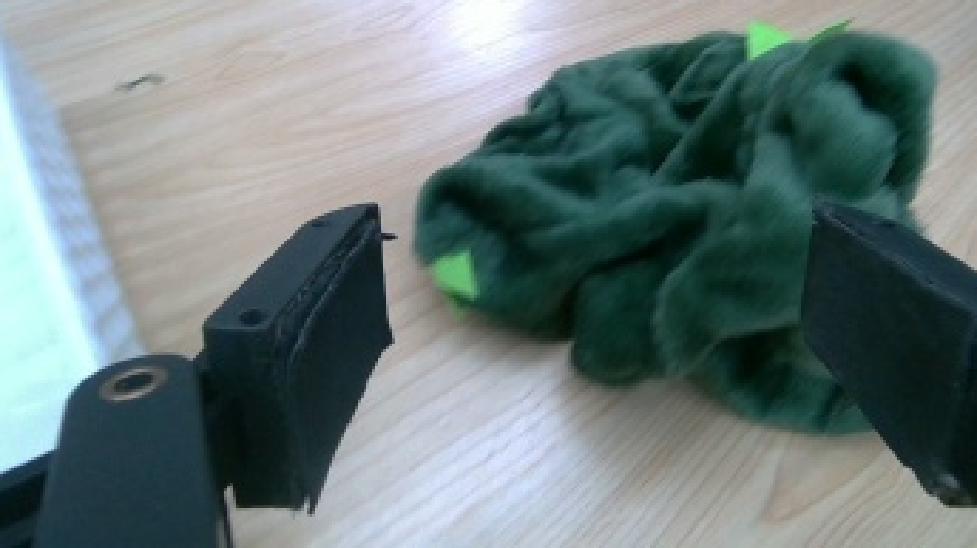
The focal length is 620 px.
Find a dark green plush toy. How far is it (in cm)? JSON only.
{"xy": [612, 228], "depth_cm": 19.3}
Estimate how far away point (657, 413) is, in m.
0.205
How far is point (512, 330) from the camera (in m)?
0.221
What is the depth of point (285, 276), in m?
0.076
